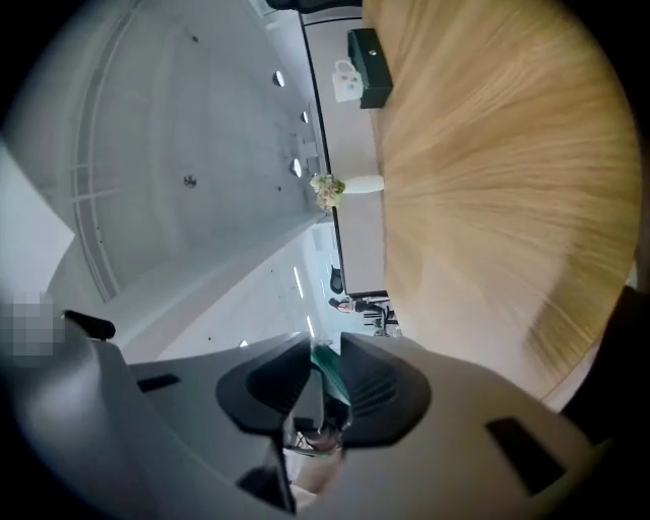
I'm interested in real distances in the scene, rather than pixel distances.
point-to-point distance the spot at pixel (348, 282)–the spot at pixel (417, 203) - 26 inches.
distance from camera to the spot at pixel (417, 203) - 13 inches.
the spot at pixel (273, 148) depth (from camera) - 176 inches.
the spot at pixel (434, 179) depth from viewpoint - 9 inches.
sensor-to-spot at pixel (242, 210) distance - 129 inches.
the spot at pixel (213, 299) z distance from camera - 47 inches.
